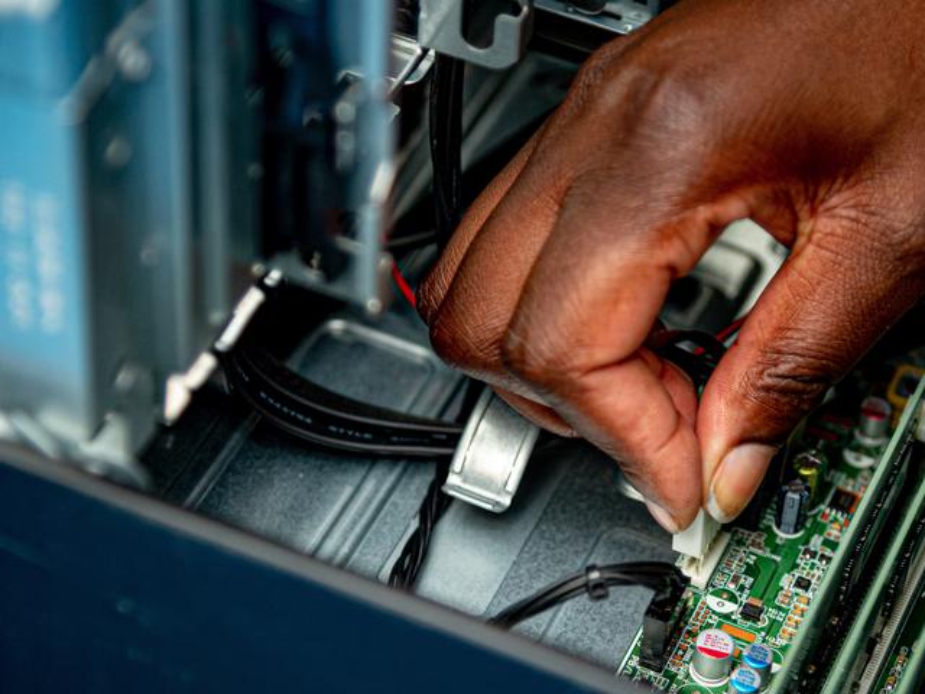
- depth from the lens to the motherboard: 81cm
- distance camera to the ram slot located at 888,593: 80cm
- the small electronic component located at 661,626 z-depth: 80cm
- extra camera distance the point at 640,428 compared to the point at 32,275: 14cm
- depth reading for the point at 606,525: 86cm
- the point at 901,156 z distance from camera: 81cm
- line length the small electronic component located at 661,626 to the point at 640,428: 7cm
